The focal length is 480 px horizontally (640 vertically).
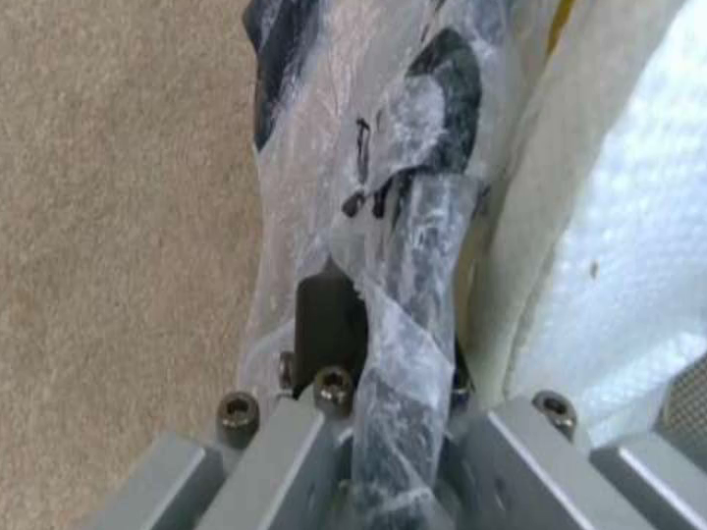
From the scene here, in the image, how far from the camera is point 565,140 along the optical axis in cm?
10.3

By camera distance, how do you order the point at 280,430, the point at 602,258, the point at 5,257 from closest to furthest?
the point at 280,430 → the point at 602,258 → the point at 5,257

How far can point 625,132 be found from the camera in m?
0.098

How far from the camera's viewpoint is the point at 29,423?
0.290m

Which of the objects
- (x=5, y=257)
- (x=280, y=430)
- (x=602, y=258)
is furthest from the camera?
(x=5, y=257)

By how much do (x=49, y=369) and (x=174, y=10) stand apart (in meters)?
0.199

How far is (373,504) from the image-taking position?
0.097 m

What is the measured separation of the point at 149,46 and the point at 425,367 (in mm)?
294

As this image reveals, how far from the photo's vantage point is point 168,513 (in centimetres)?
7.4

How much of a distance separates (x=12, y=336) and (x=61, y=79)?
13.2 cm

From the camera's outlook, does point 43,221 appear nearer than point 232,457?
No

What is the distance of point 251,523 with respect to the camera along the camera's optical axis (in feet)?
0.231

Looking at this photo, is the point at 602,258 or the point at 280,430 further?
the point at 602,258

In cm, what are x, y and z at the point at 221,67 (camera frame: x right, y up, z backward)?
(-9.1, 10.2, -32.3)

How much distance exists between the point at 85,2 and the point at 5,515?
258 millimetres

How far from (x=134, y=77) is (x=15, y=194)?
0.097 metres

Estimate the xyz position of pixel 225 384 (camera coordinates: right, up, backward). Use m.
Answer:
(-0.087, -0.061, -0.318)

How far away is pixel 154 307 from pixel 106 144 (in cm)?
8.8

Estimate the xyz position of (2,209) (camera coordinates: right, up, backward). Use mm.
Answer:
(-230, 27, -295)

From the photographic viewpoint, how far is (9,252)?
11.59 inches

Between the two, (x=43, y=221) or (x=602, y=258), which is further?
(x=43, y=221)

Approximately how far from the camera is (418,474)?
0.319 ft

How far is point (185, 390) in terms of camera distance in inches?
12.27
